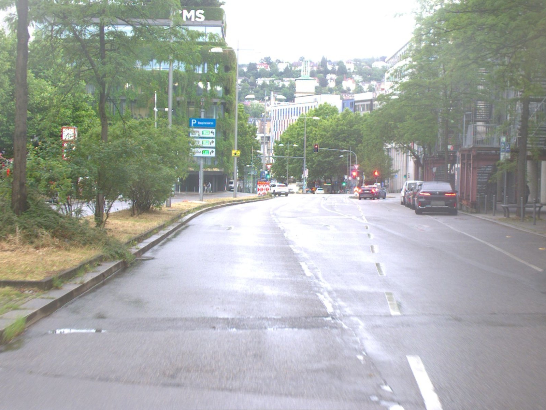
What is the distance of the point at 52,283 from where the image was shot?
15223 mm

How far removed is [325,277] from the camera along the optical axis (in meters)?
19.7

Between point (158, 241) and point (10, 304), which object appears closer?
point (10, 304)

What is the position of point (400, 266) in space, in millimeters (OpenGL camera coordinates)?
(2428, -1162, -22267)

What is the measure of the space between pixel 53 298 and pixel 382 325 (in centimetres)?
436

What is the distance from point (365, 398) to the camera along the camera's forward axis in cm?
854

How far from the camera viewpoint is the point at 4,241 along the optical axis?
2094cm

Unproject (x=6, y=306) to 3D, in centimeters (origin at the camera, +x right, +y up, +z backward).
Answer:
(-304, -116, -1334)

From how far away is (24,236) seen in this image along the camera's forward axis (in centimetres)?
2103

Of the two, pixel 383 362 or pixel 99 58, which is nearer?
pixel 383 362

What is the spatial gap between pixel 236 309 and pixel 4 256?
6.36 metres

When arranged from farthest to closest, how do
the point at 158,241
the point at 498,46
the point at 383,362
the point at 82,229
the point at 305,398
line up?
the point at 498,46
the point at 158,241
the point at 82,229
the point at 383,362
the point at 305,398

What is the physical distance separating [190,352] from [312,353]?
1168mm

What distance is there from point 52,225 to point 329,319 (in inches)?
359

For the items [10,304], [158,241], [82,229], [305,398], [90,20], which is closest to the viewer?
[305,398]

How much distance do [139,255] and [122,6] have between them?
902cm

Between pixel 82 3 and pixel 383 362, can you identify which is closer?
pixel 383 362

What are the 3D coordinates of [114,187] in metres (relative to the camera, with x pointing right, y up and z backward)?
(-3.88, 0.42, -28.58)

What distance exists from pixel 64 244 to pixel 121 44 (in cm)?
1310

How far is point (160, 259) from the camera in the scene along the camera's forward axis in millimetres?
24555

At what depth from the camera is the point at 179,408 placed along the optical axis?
824cm

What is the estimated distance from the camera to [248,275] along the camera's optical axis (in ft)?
65.2

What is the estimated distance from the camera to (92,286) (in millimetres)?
16534
